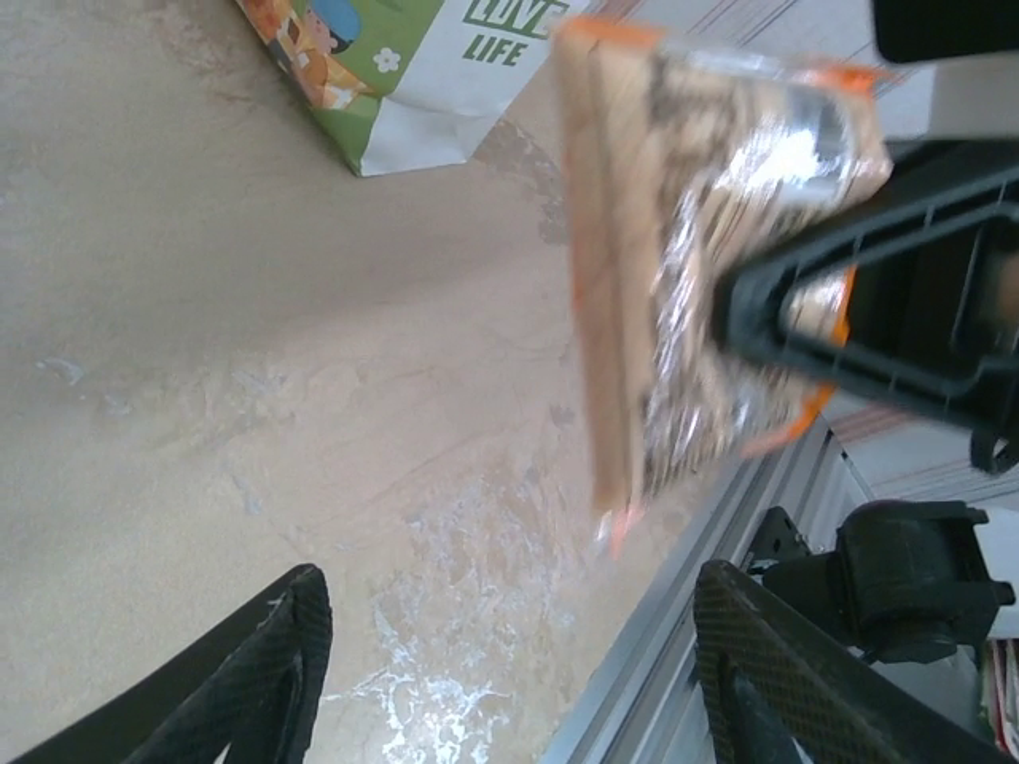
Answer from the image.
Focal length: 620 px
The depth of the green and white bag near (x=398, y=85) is 0.331 m.
